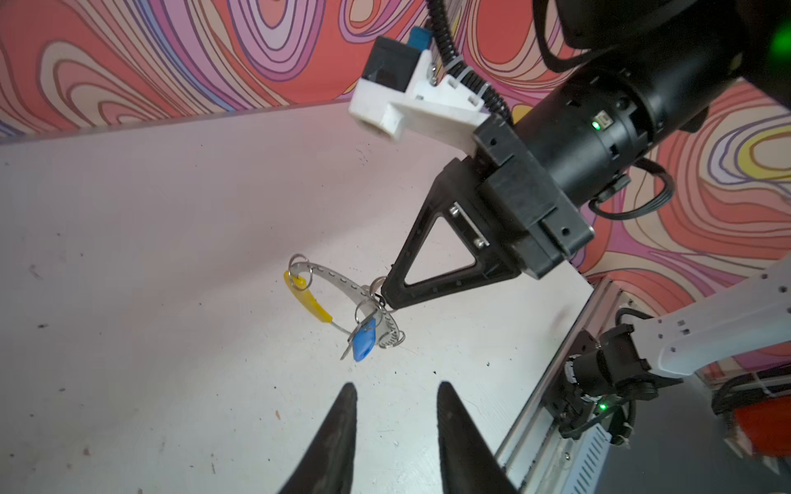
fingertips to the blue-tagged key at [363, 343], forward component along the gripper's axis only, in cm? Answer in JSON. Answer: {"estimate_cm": 7}
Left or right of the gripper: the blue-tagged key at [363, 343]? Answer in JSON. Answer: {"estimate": "left"}
